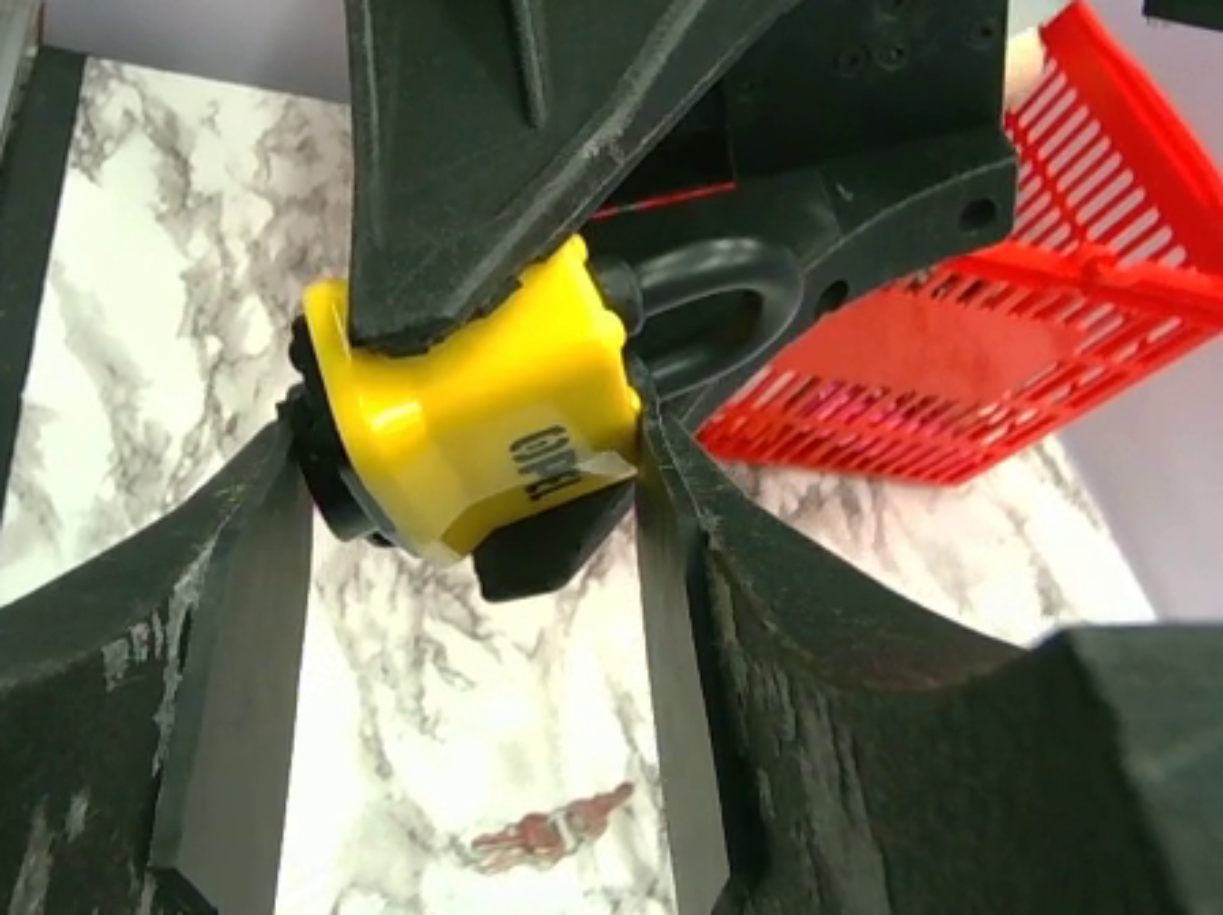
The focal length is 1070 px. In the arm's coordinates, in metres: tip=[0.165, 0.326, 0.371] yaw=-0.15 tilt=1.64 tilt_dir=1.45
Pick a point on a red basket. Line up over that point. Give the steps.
Red basket: pixel (960, 325)
Spot straight below the gripper: (478, 446)
Offset right in the image ≈ 0.311 m
Offset up in the image ≈ 0.276 m
Image right, in the arm's axes = (cos(yaw), sin(yaw)) = (cos(-0.15), sin(-0.15)) = (0.989, -0.149)
Image up, in the arm's axes = (-sin(yaw), cos(yaw)) = (0.149, 0.989)
Move = offset right × image right + offset up × image up = 0.311 × (0.989, -0.149) + 0.276 × (0.149, 0.989) = (0.349, 0.227) m
Target = tip + move = (0.165, 0.326) + (0.349, 0.227) = (0.514, 0.553) m
Distance to move = √(0.349² + 0.227²) = 0.416 m
Lined up already (within 0.02 m)? 0.416 ≥ 0.02, so no
